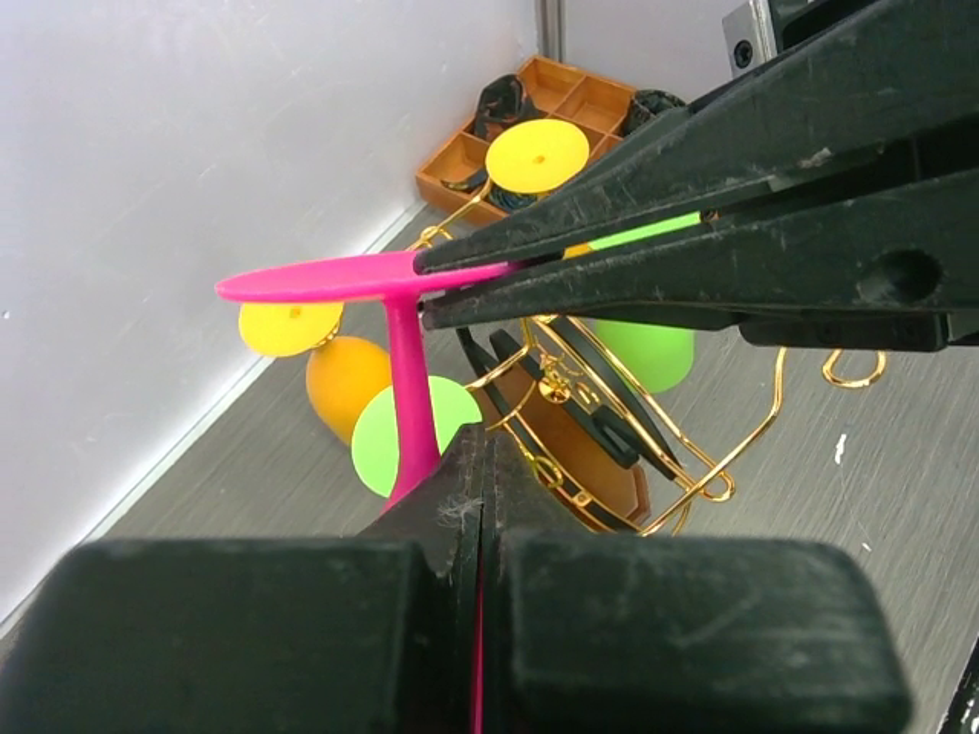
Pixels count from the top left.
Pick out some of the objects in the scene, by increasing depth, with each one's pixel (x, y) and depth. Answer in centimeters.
1. gold wire rack: [566, 375]; 37.8 cm
2. wooden compartment box: [595, 104]; 80.5 cm

